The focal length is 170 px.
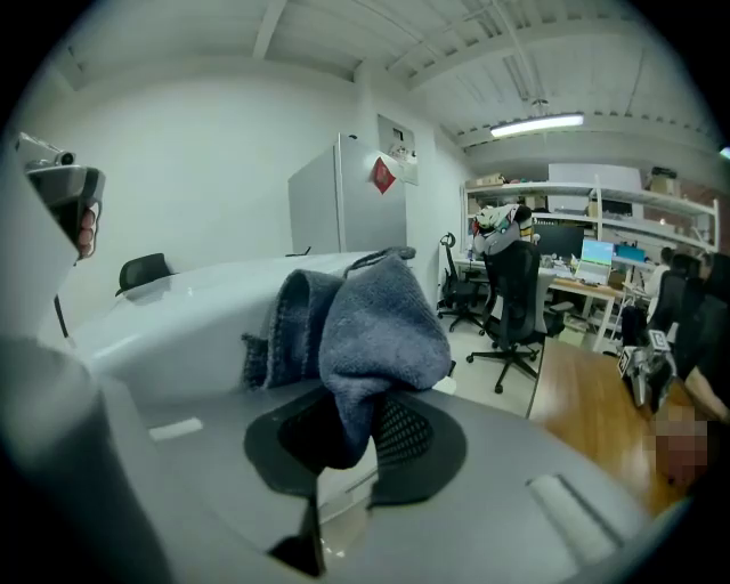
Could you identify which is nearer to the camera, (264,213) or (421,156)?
(264,213)

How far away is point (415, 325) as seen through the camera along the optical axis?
0.091m

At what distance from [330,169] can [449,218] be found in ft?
7.097

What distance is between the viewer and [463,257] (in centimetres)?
239.9

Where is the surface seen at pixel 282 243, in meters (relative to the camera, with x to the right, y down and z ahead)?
(-0.572, -0.328, 1.121)

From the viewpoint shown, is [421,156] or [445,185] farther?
[445,185]

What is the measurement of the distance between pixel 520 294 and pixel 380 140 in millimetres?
1532

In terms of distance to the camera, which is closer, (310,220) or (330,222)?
(330,222)

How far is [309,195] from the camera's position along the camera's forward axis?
0.820 m

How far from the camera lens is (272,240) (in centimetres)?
107.3

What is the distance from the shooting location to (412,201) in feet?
4.816

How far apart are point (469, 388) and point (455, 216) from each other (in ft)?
7.786

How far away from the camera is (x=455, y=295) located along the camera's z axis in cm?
178.4

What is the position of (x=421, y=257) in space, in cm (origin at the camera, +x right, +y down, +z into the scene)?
(58.6, -33.6, 168.6)

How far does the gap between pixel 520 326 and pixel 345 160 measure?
1.381 m

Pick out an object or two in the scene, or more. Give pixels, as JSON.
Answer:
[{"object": "bunched blue-grey cloth", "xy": [366, 326]}]

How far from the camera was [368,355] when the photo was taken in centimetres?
8.1

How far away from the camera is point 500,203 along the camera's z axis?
243.6 centimetres
